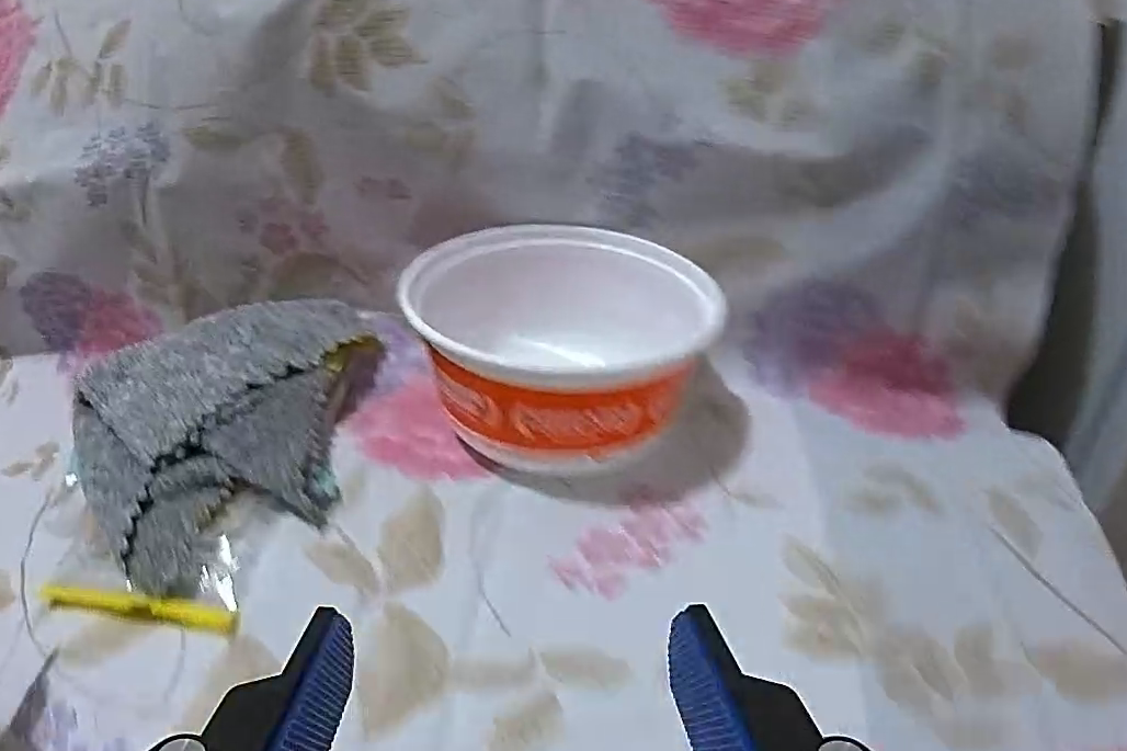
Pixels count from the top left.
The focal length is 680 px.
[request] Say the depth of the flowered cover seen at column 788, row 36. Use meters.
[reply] Roughly 0.26 m from the viewpoint.
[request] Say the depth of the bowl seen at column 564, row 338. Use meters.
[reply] Roughly 0.36 m from the viewpoint.
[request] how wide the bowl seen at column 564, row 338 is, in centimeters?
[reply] Roughly 11 cm.
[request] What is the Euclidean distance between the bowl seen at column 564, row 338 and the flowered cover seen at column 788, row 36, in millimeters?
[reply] roughly 203 mm
